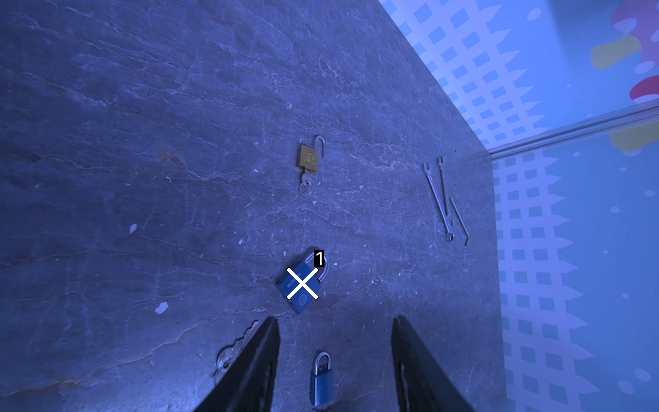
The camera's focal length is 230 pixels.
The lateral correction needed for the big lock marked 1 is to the left.
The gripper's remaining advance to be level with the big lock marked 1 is 11.4 cm.
